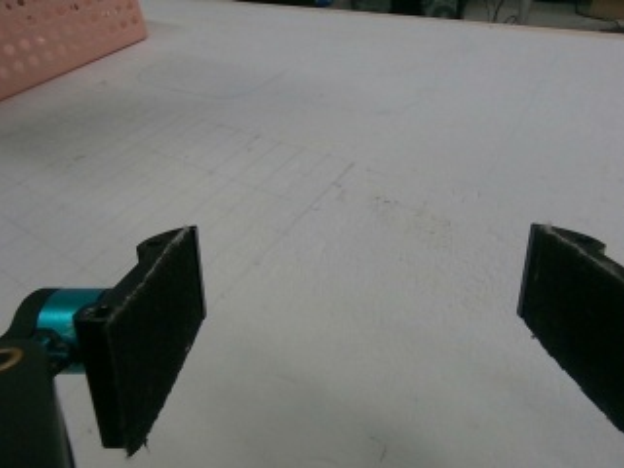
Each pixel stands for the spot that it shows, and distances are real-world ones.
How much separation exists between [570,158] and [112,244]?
0.262 m

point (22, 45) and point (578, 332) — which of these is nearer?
point (578, 332)

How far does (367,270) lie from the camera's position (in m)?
0.197

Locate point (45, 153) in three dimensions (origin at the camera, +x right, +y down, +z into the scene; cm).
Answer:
(-20.0, -6.1, 31.8)

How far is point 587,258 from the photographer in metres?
0.079

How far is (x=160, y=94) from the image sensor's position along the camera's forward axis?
0.373 meters

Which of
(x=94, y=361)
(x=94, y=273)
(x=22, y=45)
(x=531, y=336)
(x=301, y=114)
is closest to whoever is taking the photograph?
(x=94, y=361)

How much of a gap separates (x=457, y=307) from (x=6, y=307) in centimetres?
21.2

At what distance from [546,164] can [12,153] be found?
1.226ft

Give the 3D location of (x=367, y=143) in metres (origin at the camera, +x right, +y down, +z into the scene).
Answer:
(0.036, -0.059, 0.275)

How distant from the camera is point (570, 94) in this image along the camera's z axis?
11.61 inches

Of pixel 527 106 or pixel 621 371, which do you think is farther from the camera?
pixel 527 106

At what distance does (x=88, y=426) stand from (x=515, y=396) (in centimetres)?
15.6

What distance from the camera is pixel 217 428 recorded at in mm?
151

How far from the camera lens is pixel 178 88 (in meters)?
0.379

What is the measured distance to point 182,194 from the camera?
0.257 meters

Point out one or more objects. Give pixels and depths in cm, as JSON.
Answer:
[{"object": "white gridded mat", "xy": [373, 195], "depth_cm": 23.5}, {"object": "pink perforated basket", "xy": [10, 45], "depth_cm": 38.9}]

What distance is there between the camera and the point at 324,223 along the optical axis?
22.3 centimetres
